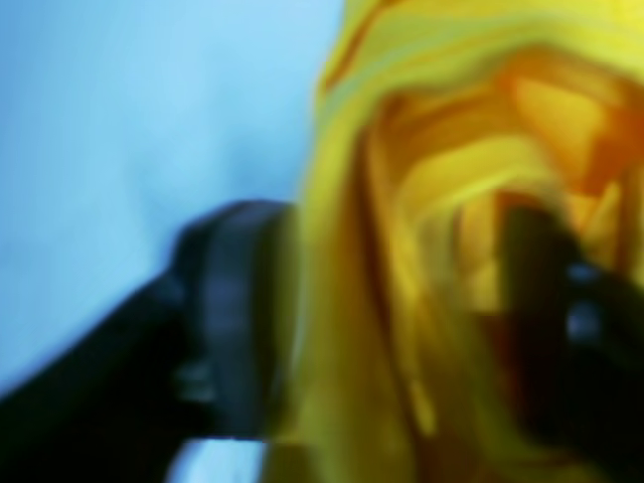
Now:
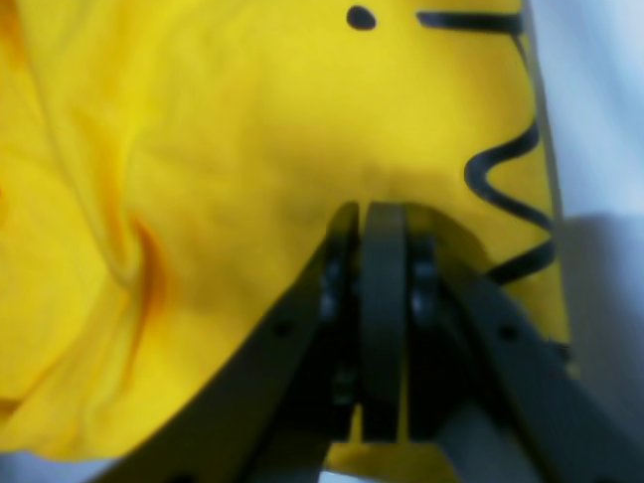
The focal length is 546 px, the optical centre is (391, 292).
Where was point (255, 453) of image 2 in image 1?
on the gripper
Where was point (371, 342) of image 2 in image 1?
moved
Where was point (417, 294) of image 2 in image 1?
moved
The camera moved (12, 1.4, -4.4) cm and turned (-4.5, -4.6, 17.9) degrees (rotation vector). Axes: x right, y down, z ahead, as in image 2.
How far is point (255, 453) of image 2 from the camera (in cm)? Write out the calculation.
In image 1: it moves with the camera, so can't triangulate
Depth ≈ 6.3 cm
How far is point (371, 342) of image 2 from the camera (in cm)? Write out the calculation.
In image 1: it moved, so can't triangulate
Depth ≈ 8.9 cm
